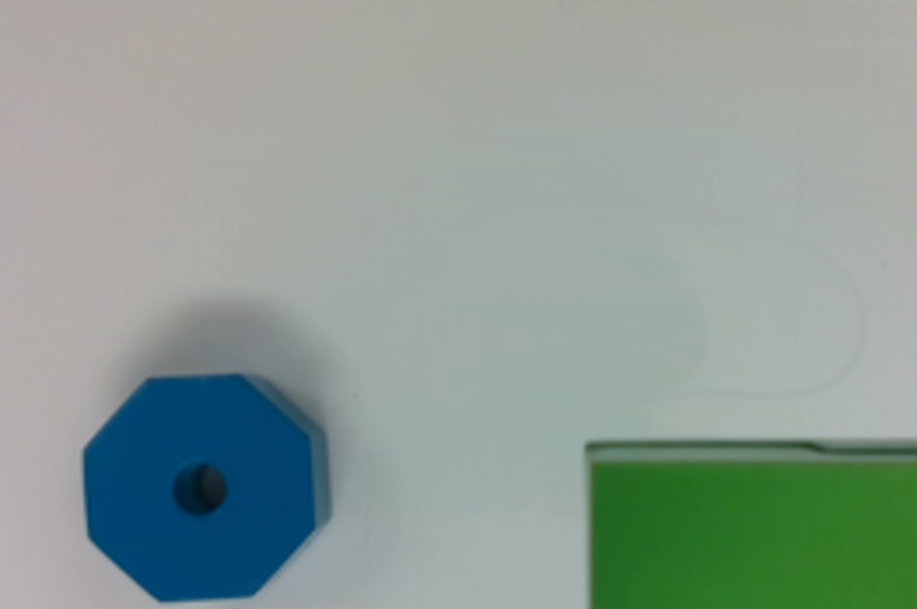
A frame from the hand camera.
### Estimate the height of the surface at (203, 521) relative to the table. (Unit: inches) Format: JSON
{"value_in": 1.1}

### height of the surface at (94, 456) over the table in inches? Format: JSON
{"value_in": 1.1}

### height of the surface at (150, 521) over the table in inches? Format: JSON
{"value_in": 1.1}

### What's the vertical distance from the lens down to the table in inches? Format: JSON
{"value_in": 14.4}

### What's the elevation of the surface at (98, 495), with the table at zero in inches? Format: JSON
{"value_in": 1.1}

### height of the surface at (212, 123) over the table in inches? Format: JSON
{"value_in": 0.0}

